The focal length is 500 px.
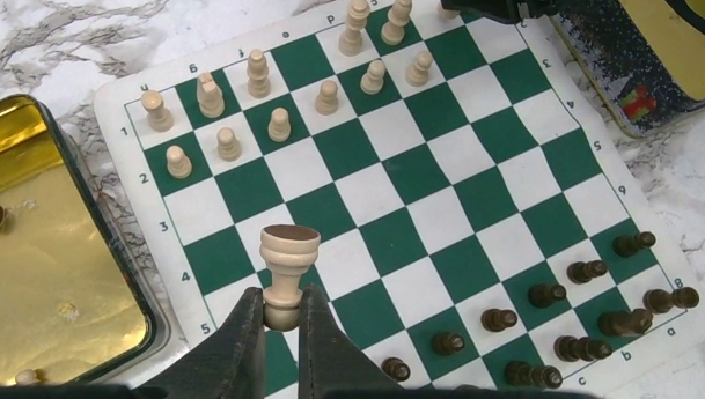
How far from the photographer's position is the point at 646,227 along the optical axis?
1.229 feet

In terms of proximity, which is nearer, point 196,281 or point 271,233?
point 271,233

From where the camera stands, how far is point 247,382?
7.7 cm

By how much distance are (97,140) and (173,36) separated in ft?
0.314

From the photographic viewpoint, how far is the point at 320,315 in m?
0.116

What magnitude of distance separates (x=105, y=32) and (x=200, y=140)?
0.112 meters

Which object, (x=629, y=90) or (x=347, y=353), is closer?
(x=347, y=353)

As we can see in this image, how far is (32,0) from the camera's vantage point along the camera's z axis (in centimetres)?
36.0

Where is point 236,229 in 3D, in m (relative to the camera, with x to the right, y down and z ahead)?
(-0.078, 0.020, 0.330)

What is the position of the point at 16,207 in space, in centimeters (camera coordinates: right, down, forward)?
(-22.1, 0.5, 31.1)

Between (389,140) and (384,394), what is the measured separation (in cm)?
33.7

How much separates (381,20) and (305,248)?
1.006 ft

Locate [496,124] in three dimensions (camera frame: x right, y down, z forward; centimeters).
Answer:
(10.4, -5.4, 38.1)

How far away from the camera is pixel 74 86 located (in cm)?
34.5

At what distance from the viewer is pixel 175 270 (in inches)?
12.44

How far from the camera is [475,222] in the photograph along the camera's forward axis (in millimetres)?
356

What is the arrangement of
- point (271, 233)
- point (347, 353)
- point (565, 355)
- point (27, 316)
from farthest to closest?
point (565, 355), point (27, 316), point (271, 233), point (347, 353)

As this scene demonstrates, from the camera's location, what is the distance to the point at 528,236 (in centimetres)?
35.9

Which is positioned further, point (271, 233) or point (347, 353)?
point (271, 233)

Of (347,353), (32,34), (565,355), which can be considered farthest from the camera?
(32,34)

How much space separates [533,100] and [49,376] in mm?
383

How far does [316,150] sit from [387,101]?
65 millimetres

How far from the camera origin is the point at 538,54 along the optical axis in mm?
405
